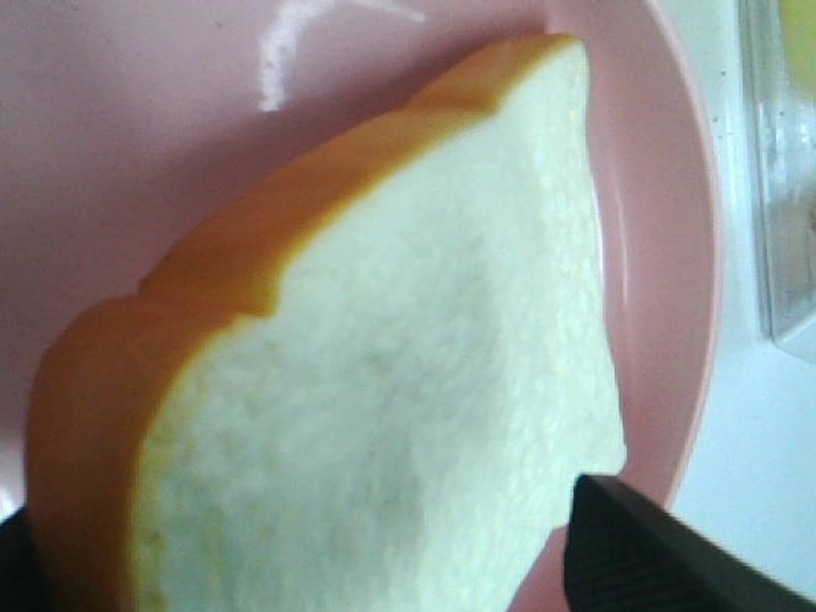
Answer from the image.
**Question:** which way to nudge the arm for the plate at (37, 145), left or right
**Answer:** Left

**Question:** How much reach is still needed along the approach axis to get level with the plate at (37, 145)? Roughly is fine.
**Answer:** Approx. 3 centimeters

